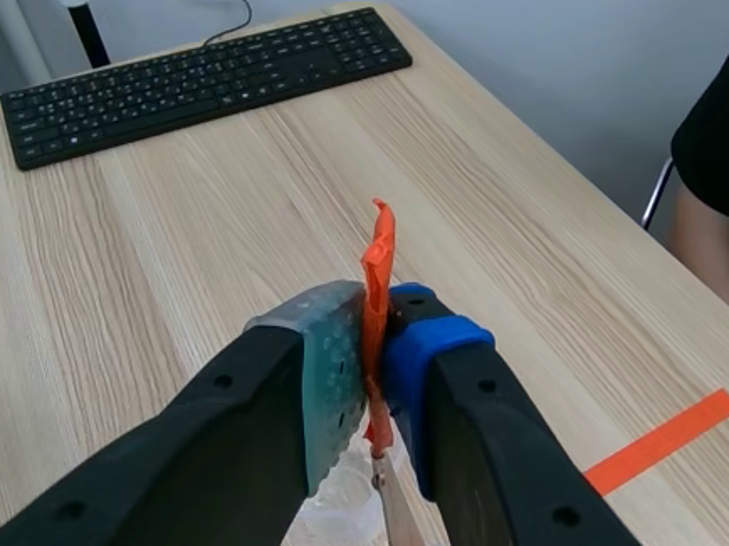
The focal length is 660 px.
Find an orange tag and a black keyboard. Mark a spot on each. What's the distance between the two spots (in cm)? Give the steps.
Orange tag: at (370, 351), depth: about 12.6 cm
Black keyboard: at (86, 113), depth: about 66.3 cm
Difference in the image plane: about 39.7 cm
Depth difference = 66.3 - 12.6 = 53.7 cm
Distance = sqrt(difference in the image plane^2 + depth difference^2) = sqrt(39.7^2 + 53.7^2) = 66.8 cm
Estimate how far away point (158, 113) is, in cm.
66.9
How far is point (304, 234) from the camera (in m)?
0.587
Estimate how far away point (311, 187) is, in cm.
62.5
